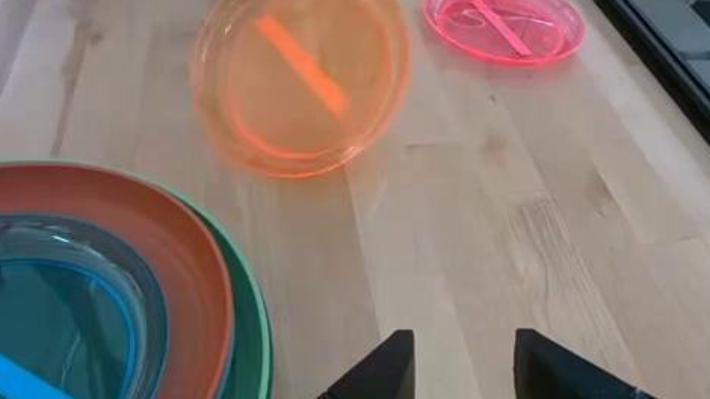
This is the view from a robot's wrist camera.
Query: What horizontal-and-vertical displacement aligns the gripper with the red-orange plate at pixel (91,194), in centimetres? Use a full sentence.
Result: Depth aside, aligning with the red-orange plate at pixel (91,194) needs a move of 17.2cm to the left and 0.4cm up.
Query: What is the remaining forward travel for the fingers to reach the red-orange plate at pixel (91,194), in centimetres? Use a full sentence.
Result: The fingertips would draw even with the red-orange plate at pixel (91,194) after a forward move of 14.2cm.
